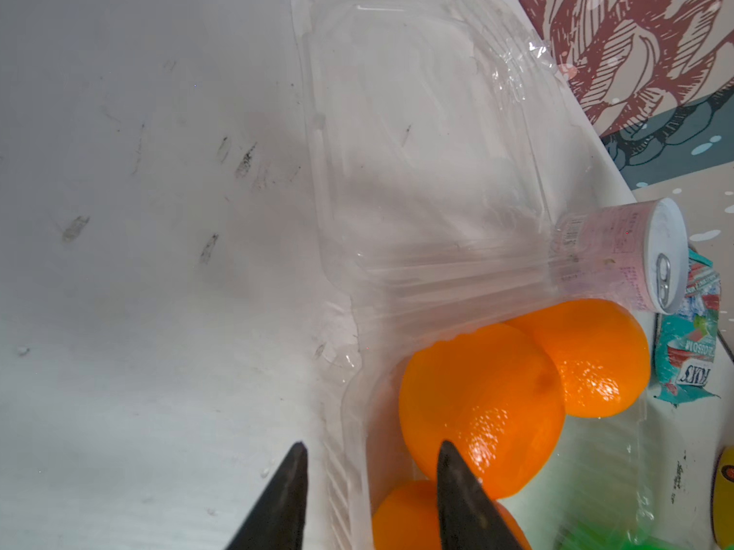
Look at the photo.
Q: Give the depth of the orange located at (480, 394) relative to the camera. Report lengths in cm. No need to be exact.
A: 13 cm
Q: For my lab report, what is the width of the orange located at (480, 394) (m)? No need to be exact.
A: 0.07 m
